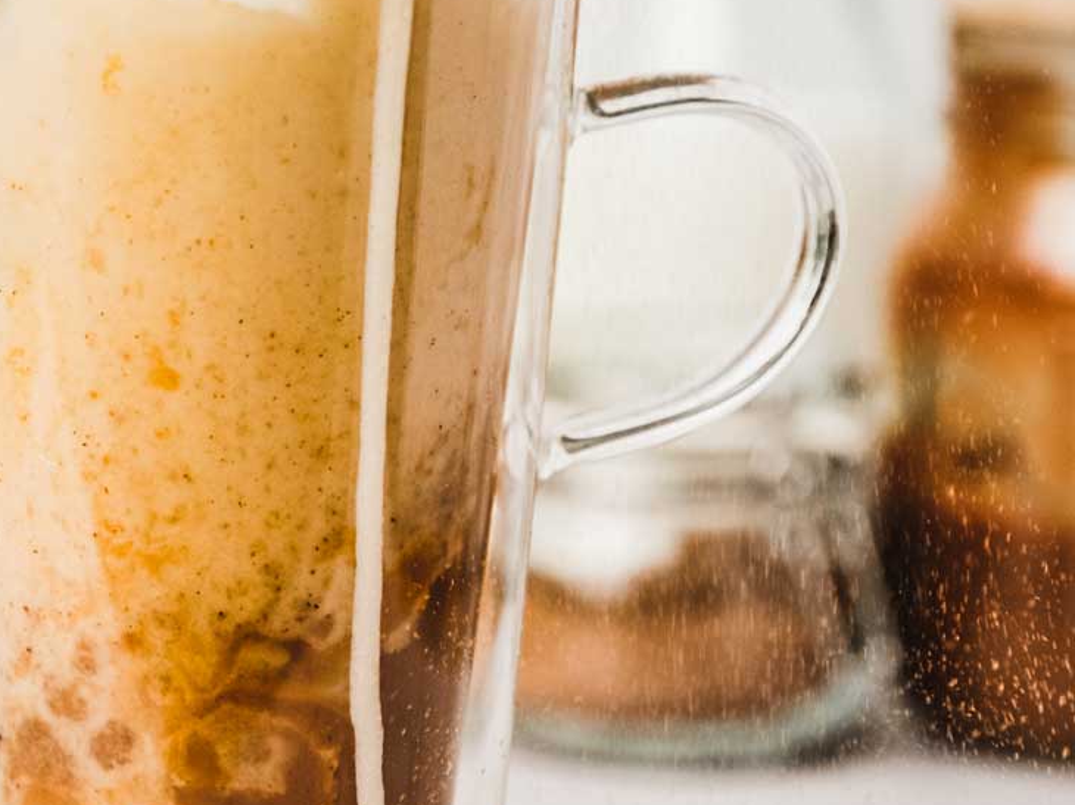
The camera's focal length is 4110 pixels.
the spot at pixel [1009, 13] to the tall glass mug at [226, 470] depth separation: 20.9 cm.
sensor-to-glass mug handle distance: 50.6 cm.
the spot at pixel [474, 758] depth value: 51.5 cm.
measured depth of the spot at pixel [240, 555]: 47.7 cm.
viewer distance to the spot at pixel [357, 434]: 47.7 cm.
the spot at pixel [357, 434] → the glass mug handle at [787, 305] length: 6.3 cm.
